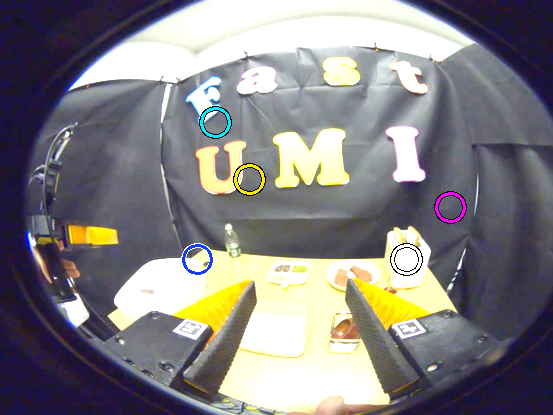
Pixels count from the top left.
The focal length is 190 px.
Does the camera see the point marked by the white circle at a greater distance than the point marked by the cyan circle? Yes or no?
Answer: No
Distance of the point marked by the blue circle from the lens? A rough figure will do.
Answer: About 89 cm
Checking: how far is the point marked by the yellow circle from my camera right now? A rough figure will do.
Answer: About 94 cm
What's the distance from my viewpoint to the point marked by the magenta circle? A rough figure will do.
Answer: About 62 cm
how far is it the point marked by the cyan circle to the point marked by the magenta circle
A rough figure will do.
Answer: About 138 cm
